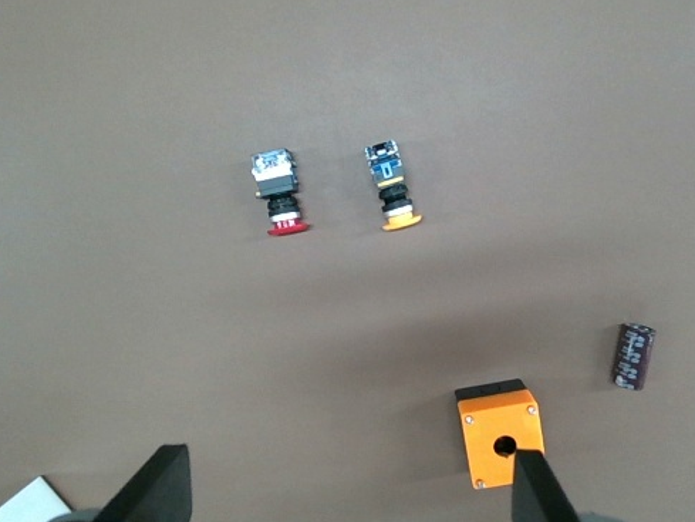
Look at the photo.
distance camera the surface at (464, 477)
Answer in m.

0.579 m

Quick check: how far is the surface at (564, 30) from the surface at (304, 379), in m?

0.429 m

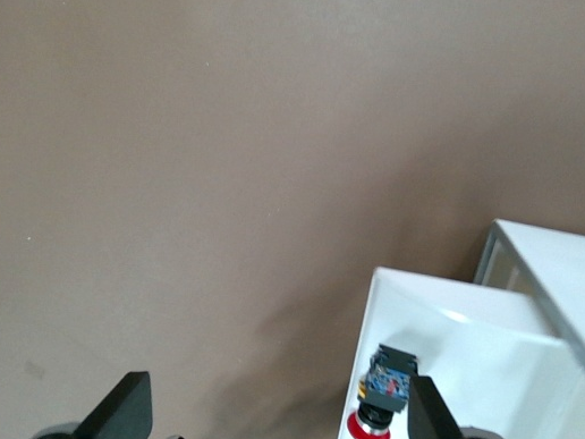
distance camera the surface at (57, 275)
Answer in m.

0.575 m

Quick check: how far is the surface at (57, 275) from the surface at (328, 75), in m?

0.425 m

